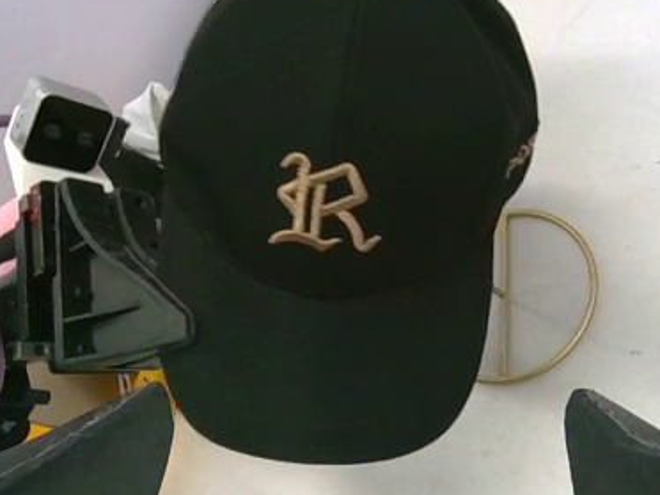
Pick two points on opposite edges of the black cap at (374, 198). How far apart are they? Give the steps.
Actual span: about 15.5 cm
Endpoints: (162, 146), (494, 228)
Apparent span = sqrt((494 - 162)^2 + (228 - 146)^2) = 342 px
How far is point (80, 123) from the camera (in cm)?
37.9
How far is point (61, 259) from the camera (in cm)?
35.4
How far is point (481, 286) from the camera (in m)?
0.33
